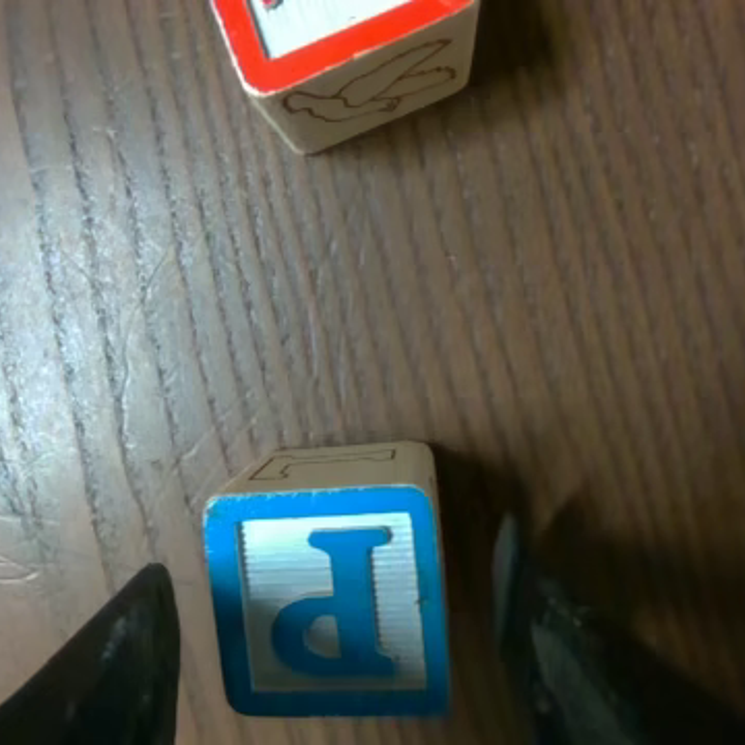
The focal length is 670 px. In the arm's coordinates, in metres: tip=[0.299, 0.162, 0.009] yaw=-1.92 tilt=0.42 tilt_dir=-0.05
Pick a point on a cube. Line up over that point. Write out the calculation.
Cube: at (321, 524)
Going straight down, the gripper lands at: (316, 615)
Offset right in the image ≈ 0.002 m
Offset up in the image ≈ 0.016 m
Image right, in the arm's axes = (cos(yaw), sin(yaw)) = (cos(-1.92), sin(-1.92)) = (-0.342, -0.940)
Image up, in the arm's axes = (-sin(yaw), cos(yaw)) = (0.940, -0.342)
Move = offset right × image right + offset up × image up = 0.002 × (-0.342, -0.940) + 0.016 × (0.940, -0.342) = (0.014, -0.007) m
Goal = tip + move = (0.299, 0.162) + (0.014, -0.007) = (0.313, 0.155) m
Length of the move = √(0.014² + (-0.007)²) = 0.016 m
Lined up to begin with (within 0.02 m)? 0.016 < 0.02, so yes
